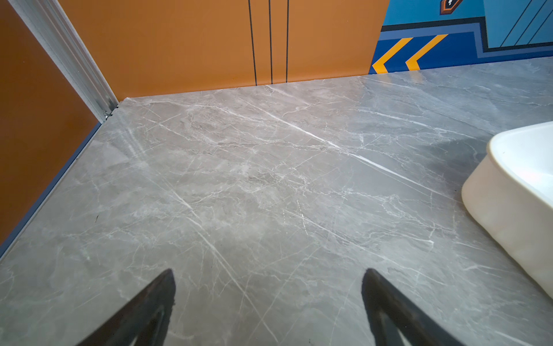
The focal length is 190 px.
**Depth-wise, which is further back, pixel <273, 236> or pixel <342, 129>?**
pixel <342, 129>

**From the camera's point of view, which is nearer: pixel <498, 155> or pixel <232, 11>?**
pixel <498, 155>

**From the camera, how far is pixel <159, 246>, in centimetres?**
roughly 19.7 cm

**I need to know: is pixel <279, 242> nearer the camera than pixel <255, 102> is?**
yes

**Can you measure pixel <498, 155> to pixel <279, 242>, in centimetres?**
roughly 20.9 cm

